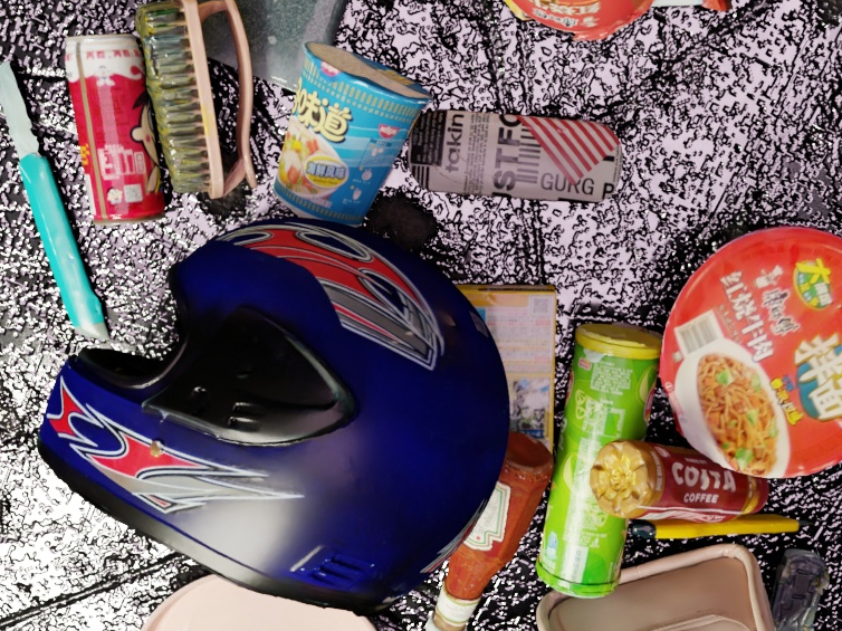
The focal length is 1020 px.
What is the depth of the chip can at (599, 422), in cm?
82.5
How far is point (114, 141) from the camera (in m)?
0.728
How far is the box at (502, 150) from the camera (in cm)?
77.1
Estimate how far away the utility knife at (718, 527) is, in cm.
84.8
